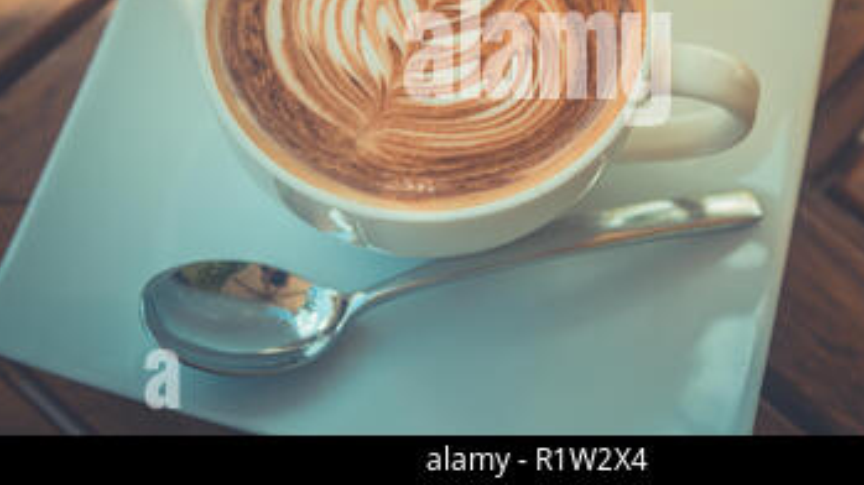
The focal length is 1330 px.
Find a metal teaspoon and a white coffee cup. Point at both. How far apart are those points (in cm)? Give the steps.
Metal teaspoon: at (315, 315), depth ≈ 29.6 cm
White coffee cup: at (543, 196), depth ≈ 27.2 cm
Difference in the image plane ≈ 5.8 cm
Depth difference = 29.6 - 27.2 = 2.4 cm
Straight-line distance = √(difference in the image plane² + depth difference²) = √(5.8² + 2.4²) = 6.3 cm
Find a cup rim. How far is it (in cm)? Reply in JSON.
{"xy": [384, 209], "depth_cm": 26.8}
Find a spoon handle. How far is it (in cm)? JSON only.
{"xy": [583, 241], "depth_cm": 30.5}
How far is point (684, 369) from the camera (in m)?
0.301
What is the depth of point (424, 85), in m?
0.282
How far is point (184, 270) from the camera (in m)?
0.296
